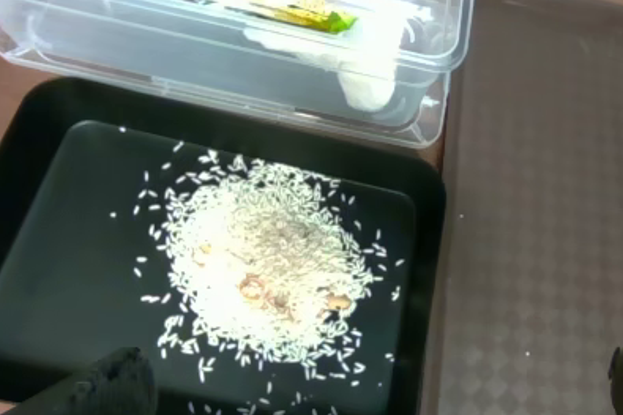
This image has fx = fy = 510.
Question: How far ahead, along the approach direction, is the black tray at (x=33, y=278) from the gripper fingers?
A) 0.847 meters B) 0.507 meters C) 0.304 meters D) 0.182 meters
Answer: D)

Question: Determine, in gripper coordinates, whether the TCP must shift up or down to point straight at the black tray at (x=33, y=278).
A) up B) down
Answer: B)

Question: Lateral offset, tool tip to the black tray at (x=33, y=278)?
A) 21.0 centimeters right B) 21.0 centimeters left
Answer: B)

